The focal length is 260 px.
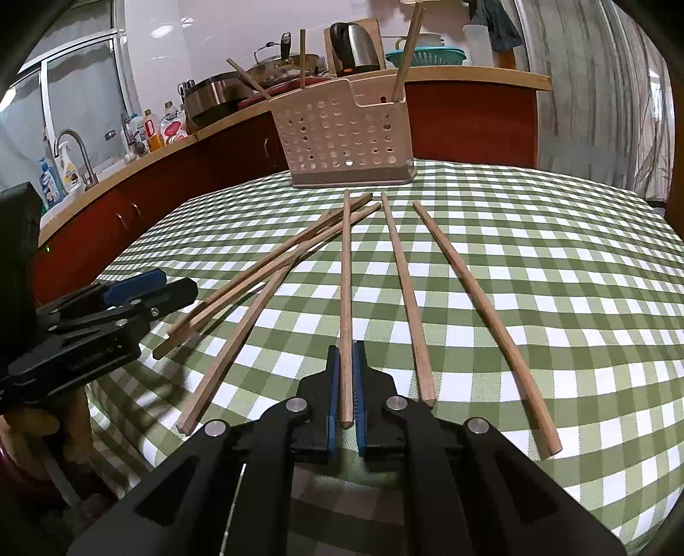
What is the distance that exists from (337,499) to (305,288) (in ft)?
0.440

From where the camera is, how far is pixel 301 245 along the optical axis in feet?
0.736

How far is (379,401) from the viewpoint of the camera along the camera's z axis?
81mm

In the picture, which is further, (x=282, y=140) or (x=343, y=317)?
(x=282, y=140)

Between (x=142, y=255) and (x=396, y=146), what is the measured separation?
16.77 inches

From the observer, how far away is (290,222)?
0.278 m

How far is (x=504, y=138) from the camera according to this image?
1.548 feet

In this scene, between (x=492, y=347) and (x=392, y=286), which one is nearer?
(x=492, y=347)

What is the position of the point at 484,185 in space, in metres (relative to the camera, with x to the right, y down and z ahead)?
(0.171, -0.125, 0.270)

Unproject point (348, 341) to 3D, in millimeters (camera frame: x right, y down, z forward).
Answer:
(2, 27, 134)

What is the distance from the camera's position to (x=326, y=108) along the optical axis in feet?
0.873

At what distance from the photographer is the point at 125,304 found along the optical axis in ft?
0.343

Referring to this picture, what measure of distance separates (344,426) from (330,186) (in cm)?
31.3

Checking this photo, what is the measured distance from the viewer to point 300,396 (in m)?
0.086

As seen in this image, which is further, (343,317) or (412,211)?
(412,211)

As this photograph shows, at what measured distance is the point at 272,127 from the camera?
2.198 feet

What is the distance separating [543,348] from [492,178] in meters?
0.272
